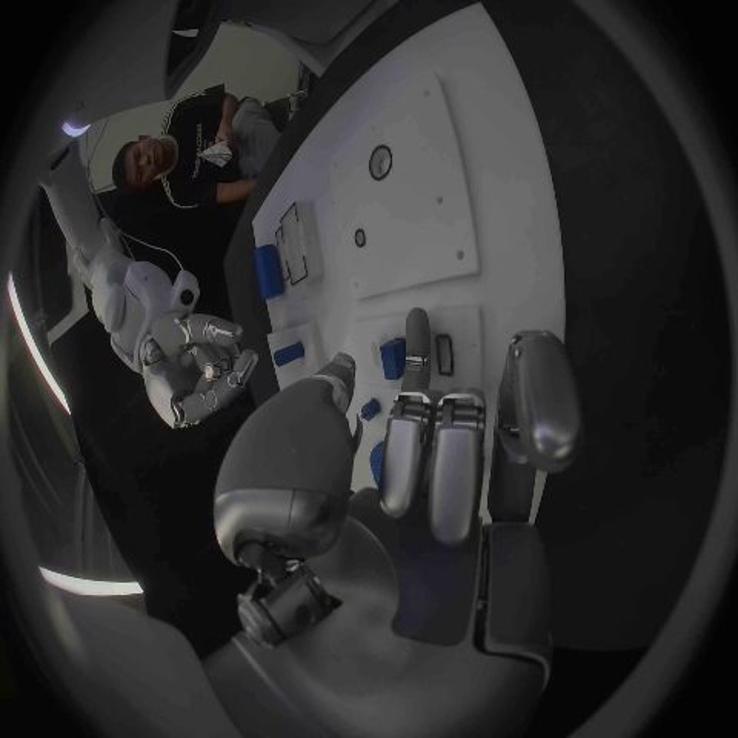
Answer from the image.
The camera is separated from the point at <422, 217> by 12 centimetres.
